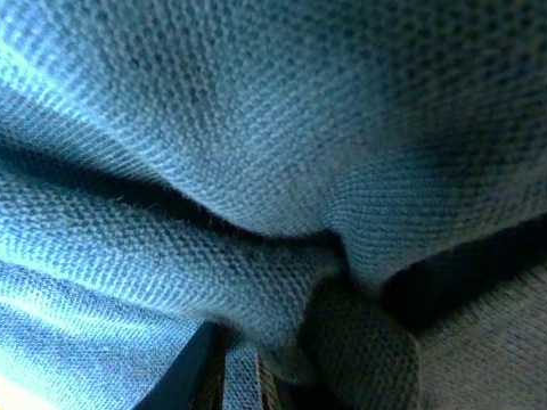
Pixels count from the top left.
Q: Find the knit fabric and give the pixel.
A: 219,136
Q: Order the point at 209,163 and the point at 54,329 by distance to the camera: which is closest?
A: The point at 209,163 is closest.
